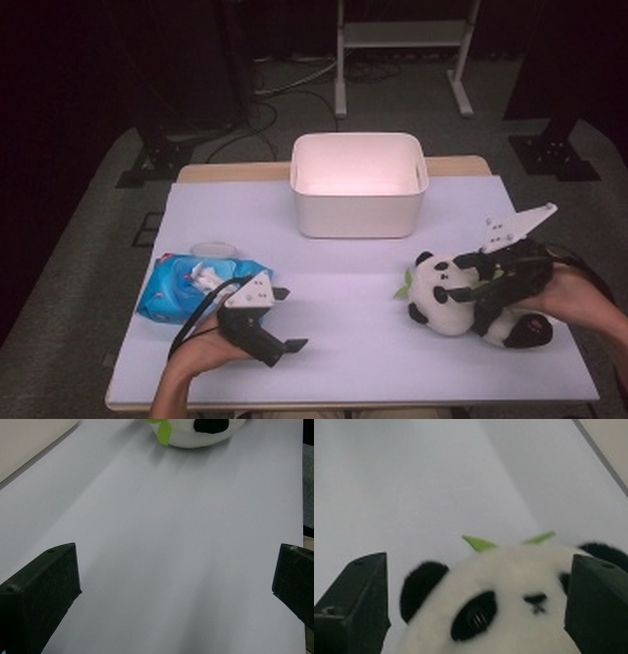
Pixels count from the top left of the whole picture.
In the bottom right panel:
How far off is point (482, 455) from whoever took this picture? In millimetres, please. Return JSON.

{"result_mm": 316}

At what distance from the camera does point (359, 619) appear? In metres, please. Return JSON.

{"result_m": 0.073}

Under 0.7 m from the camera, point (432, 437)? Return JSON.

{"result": true}

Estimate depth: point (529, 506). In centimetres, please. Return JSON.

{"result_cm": 29.5}

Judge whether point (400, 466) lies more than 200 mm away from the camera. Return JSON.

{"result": true}

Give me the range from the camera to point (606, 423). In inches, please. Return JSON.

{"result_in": 13.0}

